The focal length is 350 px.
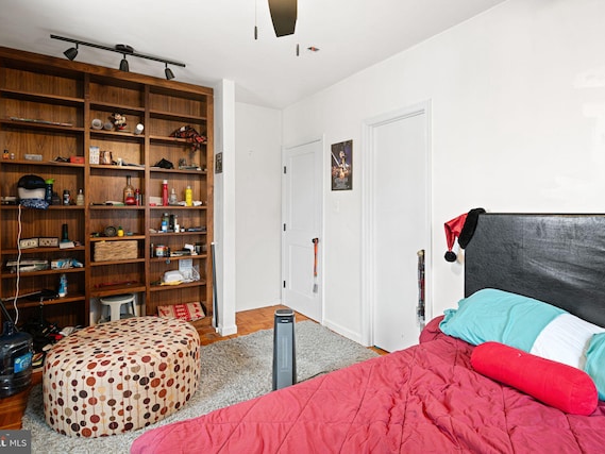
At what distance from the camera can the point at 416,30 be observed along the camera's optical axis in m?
2.54

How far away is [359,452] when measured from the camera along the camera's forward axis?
1.08 metres

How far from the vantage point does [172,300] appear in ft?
12.7

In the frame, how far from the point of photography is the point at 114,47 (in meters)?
2.83

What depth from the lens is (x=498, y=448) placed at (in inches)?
43.4

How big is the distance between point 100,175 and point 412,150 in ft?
9.74

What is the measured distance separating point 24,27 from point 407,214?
3205 mm

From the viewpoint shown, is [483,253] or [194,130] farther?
[194,130]

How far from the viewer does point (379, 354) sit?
122 inches

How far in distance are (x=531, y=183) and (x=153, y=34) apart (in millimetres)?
2787

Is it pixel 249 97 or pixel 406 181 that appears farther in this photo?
pixel 249 97

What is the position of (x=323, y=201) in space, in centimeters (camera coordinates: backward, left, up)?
(-383, -23, 28)

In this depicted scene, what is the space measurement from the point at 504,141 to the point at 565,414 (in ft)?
5.07

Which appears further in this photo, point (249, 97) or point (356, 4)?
point (249, 97)

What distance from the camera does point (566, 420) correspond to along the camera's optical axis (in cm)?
124

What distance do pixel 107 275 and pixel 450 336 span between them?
3190 millimetres

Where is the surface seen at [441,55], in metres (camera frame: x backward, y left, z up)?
(-2.57, -1.01, 1.24)

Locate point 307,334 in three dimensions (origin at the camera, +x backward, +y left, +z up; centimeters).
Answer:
(-356, -5, -109)

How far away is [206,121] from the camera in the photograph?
3.78 meters

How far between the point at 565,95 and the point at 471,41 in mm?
743

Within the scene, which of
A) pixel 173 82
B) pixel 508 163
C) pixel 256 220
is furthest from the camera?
pixel 256 220

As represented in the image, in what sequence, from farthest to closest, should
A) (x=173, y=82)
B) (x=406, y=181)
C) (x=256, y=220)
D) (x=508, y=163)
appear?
(x=256, y=220)
(x=173, y=82)
(x=406, y=181)
(x=508, y=163)

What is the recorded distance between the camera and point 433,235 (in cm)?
266
